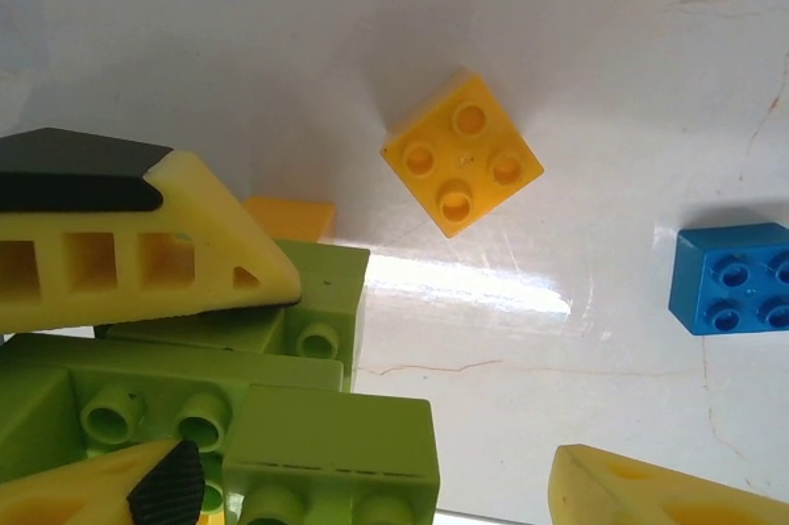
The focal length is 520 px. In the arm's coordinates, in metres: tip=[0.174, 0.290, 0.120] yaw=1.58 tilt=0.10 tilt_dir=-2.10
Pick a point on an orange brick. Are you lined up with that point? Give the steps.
Orange brick: at (462, 153)
Going straight down, the gripper lands at: (372, 465)
Gap right in the picture ≈ 0.017 m
Gap up in the picture ≈ 0.044 m
Picture right, in the arm's axes = (cos(yaw), sin(yaw)) = (cos(1.58), sin(1.58)) = (-0.009, 1.000)
Picture up, in the arm's axes = (-sin(yaw), cos(yaw)) = (-1.000, -0.009)
Move = gap right × picture right + gap up × picture up = 0.017 × (-0.009, 1.000) + 0.044 × (-1.000, -0.009) = (-0.044, 0.017) m
New position = tip + move = (0.174, 0.290) + (-0.044, 0.017) = (0.130, 0.307) m
Distance to move = √((-0.044)² + 0.017²) = 0.047 m
Lined up (within 0.02 m)? 0.047 ≥ 0.02, so no
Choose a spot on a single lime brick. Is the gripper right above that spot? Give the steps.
Single lime brick: at (329, 484)
Going straight down, the gripper lands at: (372, 465)
Gap right in the picture ≈ -0.005 m
Gap up in the picture ≈ 0.011 m, after correcting for the viewing angle (in raw pixels, the point is below the landing spot)
Picture right, in the arm's axes = (cos(yaw), sin(yaw)) = (cos(1.58), sin(1.58)) = (-0.009, 1.000)
Picture up, in the arm's axes = (-sin(yaw), cos(yaw)) = (-1.000, -0.009)
Move = gap right × picture right + gap up × picture up = -0.005 × (-0.009, 1.000) + 0.011 × (-1.000, -0.009) = (-0.011, -0.005) m
New position = tip + move = (0.174, 0.290) + (-0.011, -0.005) = (0.163, 0.285) m
Distance to move = √((-0.011)² + (-0.005)²) = 0.012 m
Lined up (within 0.02 m)? 0.012 < 0.02, so yes
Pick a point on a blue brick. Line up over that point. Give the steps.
Blue brick: at (735, 279)
Going straight down, the gripper lands at: (372, 465)
Gap right in the picture ≈ 0.107 m
Gap up in the picture ≈ 0.004 m
Picture right, in the arm's axes = (cos(yaw), sin(yaw)) = (cos(1.58), sin(1.58)) = (-0.009, 1.000)
Picture up, in the arm's axes = (-sin(yaw), cos(yaw)) = (-1.000, -0.009)
Move = gap right × picture right + gap up × picture up = 0.107 × (-0.009, 1.000) + 0.004 × (-1.000, -0.009) = (-0.005, 0.107) m
New position = tip + move = (0.174, 0.290) + (-0.005, 0.107) = (0.169, 0.397) m
Distance to move = √((-0.005)² + 0.107²) = 0.107 m
Lined up before the move (within 0.02 m)? 0.107 ≥ 0.02, so no
